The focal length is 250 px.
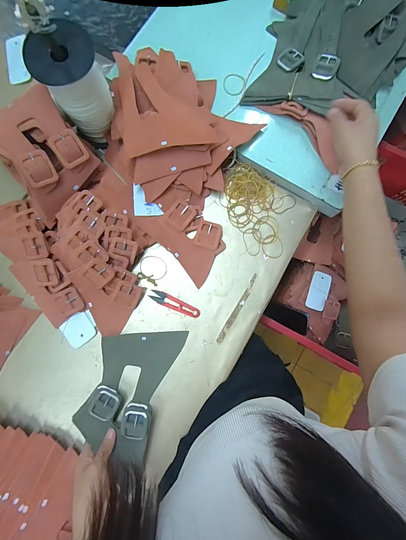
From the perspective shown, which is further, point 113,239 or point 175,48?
point 175,48

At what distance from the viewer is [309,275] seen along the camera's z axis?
0.700 metres

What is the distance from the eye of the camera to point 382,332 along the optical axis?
0.317m

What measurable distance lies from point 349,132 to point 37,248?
21.27 inches

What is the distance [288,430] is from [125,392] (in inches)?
13.10

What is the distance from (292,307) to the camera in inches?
27.95

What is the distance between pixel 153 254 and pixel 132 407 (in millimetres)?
280

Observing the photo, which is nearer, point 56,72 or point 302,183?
point 56,72

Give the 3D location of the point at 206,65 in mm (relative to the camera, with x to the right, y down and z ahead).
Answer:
(8, -416, 516)

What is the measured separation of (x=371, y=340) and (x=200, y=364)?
280 mm

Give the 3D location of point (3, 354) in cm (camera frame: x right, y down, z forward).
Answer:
(-36.8, 15.7, 46.9)

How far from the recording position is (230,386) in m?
0.462

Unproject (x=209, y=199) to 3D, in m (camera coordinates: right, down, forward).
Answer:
(0.013, -0.141, 0.509)

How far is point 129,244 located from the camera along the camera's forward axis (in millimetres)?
456

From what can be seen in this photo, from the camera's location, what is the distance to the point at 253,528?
7.29 inches

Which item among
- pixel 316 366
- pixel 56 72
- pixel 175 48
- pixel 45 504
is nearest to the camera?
pixel 56 72

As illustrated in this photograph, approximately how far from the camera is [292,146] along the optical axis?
0.495m

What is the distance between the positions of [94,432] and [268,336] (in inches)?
35.43

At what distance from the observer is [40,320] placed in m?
0.485

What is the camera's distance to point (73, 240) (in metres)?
0.435

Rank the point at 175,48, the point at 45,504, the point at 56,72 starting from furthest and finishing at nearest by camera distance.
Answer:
the point at 175,48 > the point at 45,504 > the point at 56,72

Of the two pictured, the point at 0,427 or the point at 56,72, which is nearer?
the point at 56,72

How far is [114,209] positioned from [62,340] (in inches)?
10.51
